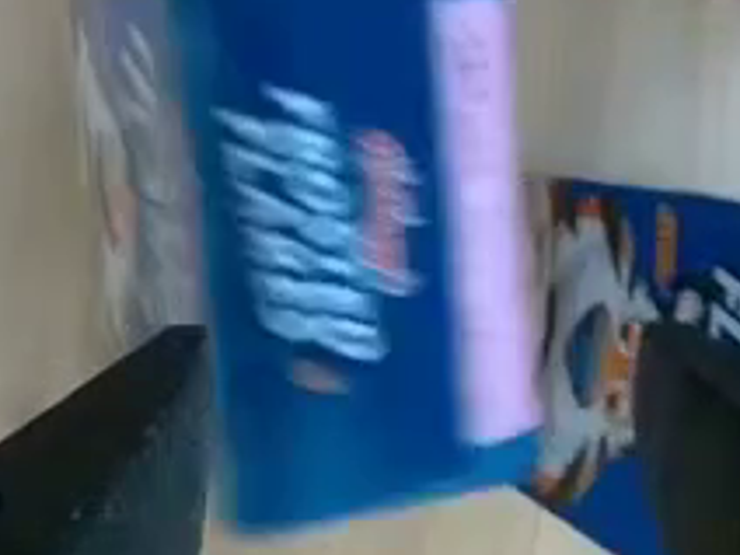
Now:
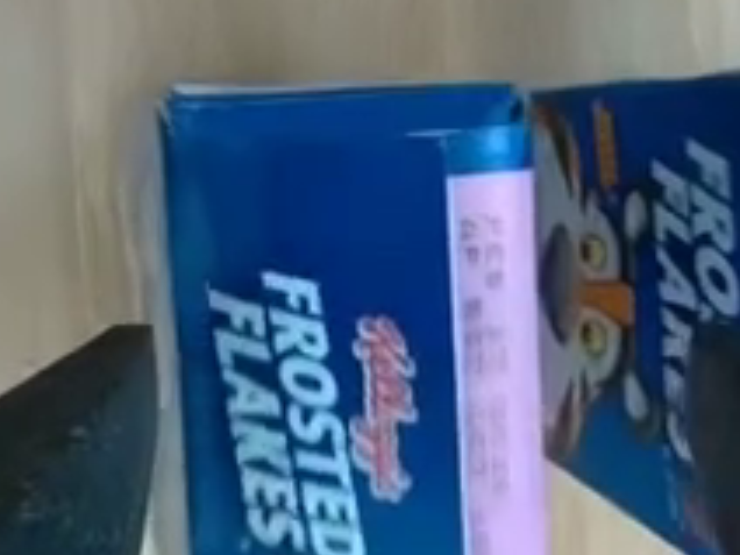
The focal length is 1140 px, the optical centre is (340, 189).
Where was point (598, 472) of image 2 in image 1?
[593, 520]
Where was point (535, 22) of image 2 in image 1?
[576, 114]
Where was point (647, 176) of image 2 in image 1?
[708, 279]
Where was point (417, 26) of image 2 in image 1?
hidden
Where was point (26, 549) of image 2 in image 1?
on the gripper
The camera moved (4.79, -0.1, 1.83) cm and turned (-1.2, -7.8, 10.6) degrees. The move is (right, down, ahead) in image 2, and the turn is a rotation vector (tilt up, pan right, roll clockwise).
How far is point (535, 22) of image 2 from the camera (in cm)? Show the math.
Match in image 1: (576, 114)
Lens distortion: small
Corrected for the turn = (576, 114) rotated by (1.2, 7.8, -10.6) degrees = (722, 28)
Disparity in x = 722 − 535 = 187 px
Pixels from centre = 722 − 340 = 382 px
Depth = (focal length × move right − pixels from centre × move ahead) ÷ disparity = (1140 × 4.79 − 382 × 1.83) ÷ 187 = (5460.6 − 699.06) ÷ 187 = 4761.54 ÷ 187 = 25.5 cm
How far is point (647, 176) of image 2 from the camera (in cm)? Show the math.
Match in image 1: (708, 279)
Lens distortion: small
Corrected for the turn = (708, 279) rotated by (1.2, 7.8, -10.6) degrees = (896, 172)
Disparity in x = 896 − 647 = 249 px
Pixels from centre = 896 − 340 = 556 px
Depth = (focal length × move right − pixels from centre × move ahead) ÷ disparity = (1140 × 4.79 − 556 × 1.83) ÷ 249 = (5460.6 − 1017.48) ÷ 249 = 4443.12 ÷ 249 = 17.8 cm
